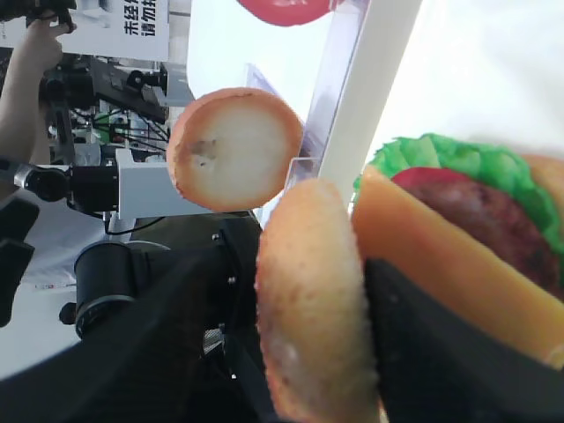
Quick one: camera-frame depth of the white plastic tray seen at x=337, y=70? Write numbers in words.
twenty-eight centimetres

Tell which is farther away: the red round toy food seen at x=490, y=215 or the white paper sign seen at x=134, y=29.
the white paper sign

